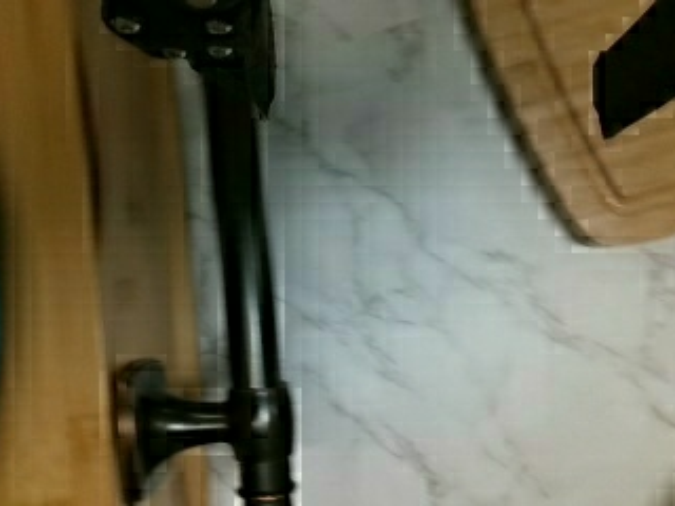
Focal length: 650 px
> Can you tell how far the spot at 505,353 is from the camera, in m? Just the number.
0.339
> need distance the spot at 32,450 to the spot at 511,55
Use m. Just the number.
0.269
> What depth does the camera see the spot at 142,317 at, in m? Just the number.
0.272
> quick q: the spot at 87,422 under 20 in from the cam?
Yes
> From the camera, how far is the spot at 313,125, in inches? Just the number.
13.6
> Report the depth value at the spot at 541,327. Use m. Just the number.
0.338
